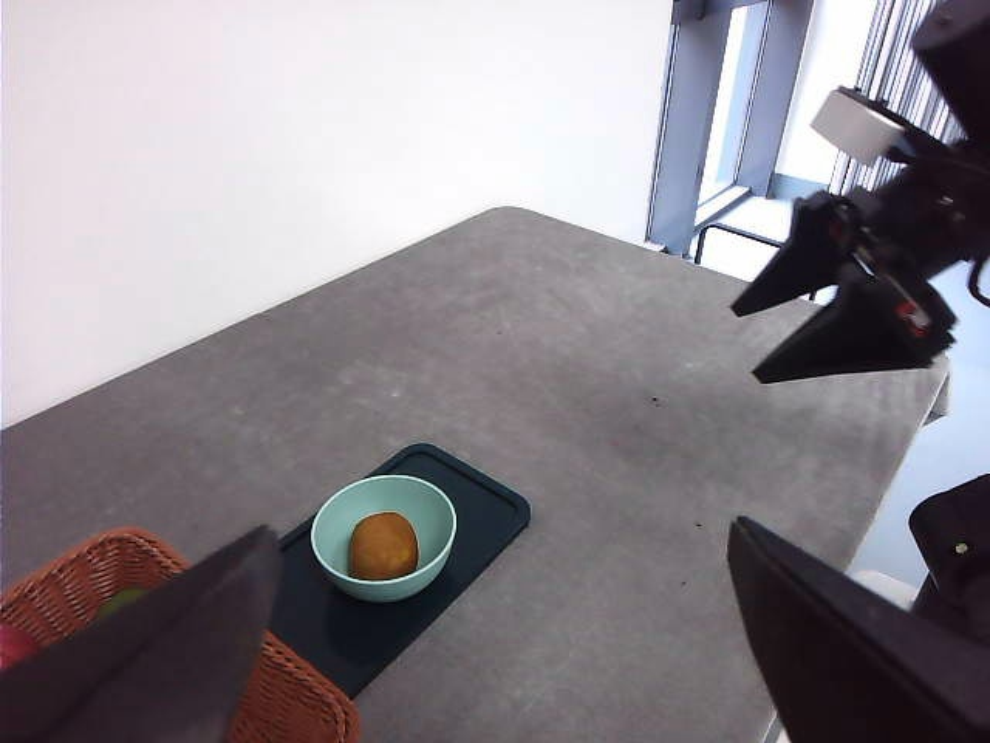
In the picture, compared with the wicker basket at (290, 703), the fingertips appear higher.
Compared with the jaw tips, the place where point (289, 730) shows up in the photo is lower.
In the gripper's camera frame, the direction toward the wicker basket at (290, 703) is down.
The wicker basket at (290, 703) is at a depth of 480 mm.
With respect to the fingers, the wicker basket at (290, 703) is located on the left.
